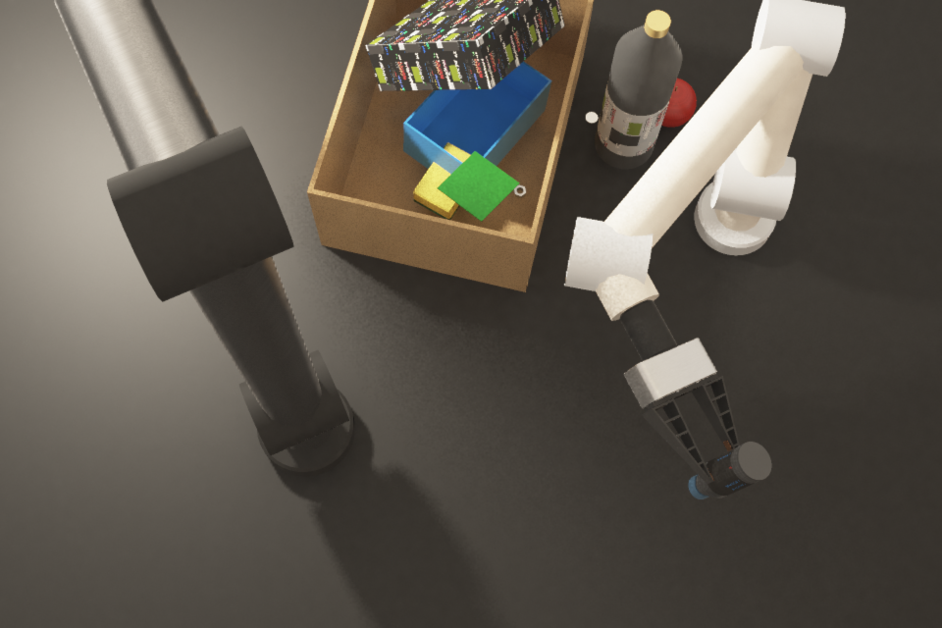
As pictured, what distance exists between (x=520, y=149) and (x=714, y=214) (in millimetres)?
299

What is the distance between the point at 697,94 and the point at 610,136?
19.9cm

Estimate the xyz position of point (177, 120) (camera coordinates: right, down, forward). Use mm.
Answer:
(-219, -145, 861)

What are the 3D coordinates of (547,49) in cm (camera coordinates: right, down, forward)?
(11.6, -40.4, 176.2)

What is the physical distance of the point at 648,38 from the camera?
56.66 inches

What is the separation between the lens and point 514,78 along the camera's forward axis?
5.531ft

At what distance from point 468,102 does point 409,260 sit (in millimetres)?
262

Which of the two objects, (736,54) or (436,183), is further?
(736,54)

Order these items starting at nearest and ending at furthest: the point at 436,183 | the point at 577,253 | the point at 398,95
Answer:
1. the point at 577,253
2. the point at 436,183
3. the point at 398,95

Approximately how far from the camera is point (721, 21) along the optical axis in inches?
70.50

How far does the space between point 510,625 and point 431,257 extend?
503 mm

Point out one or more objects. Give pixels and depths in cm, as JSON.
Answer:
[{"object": "bin", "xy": [476, 119], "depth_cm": 169.2}, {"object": "bottle", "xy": [638, 92], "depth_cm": 150.2}]

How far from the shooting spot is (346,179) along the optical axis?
1.686 m

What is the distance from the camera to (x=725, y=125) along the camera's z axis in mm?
1398

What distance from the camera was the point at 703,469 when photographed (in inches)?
53.29

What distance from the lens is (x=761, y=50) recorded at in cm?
141.0

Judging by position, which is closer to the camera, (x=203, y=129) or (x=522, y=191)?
(x=203, y=129)

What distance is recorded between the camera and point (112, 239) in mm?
1651
